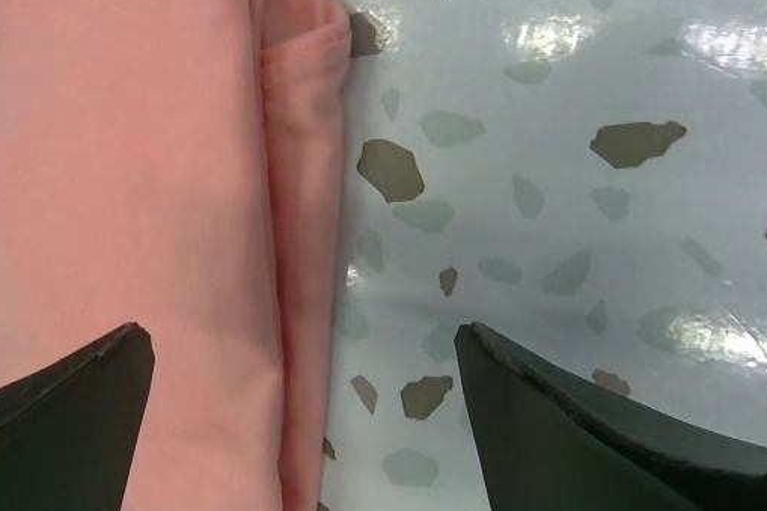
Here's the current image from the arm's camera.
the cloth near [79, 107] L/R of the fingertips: Left
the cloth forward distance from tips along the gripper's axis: 7 centimetres
